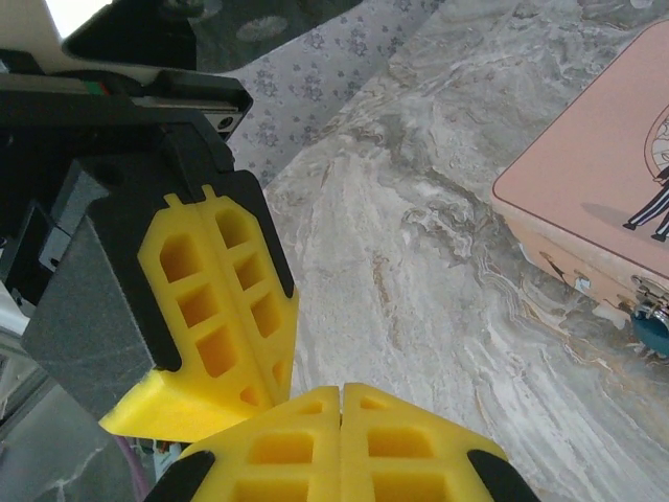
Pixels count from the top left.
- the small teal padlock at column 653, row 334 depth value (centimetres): 23
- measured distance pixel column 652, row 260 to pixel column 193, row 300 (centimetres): 22
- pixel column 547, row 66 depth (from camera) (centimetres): 45
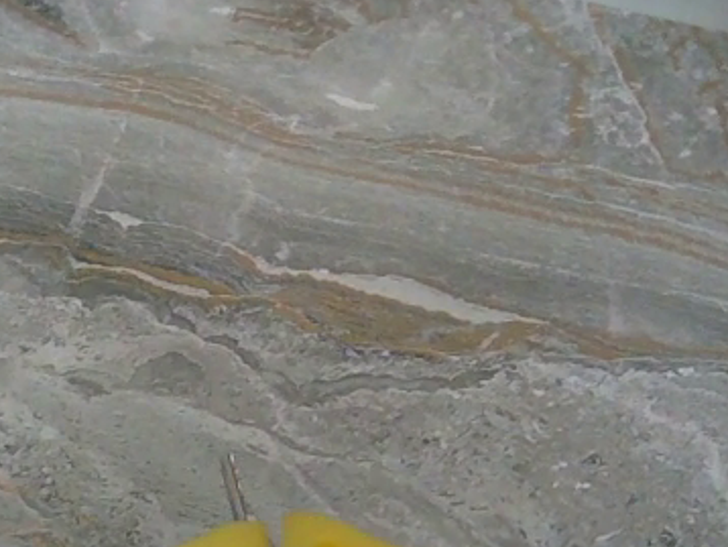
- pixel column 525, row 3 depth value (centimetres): 24
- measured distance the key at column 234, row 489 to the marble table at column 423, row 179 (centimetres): 9
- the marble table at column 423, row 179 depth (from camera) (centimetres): 21
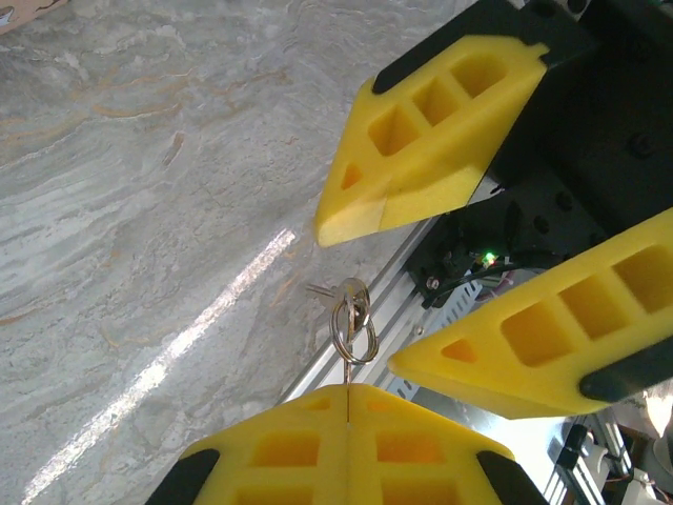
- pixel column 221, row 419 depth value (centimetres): 30
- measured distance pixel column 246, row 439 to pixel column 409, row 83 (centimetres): 8
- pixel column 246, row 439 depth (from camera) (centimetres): 7
